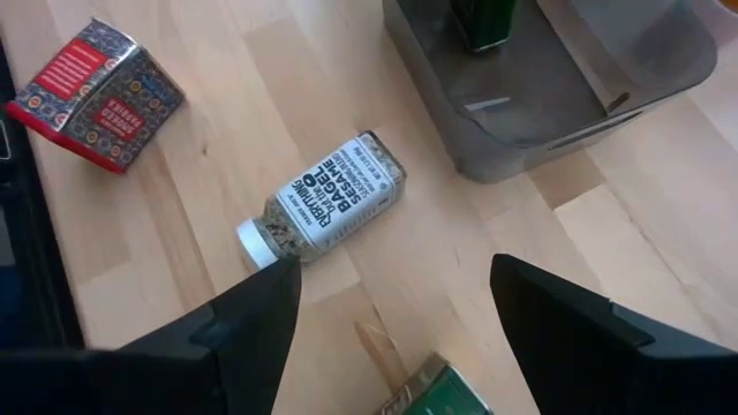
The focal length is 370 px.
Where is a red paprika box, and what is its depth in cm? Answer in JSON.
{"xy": [93, 75], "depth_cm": 23.0}
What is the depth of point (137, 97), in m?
0.262
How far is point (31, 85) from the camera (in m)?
0.230
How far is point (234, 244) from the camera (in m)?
0.267
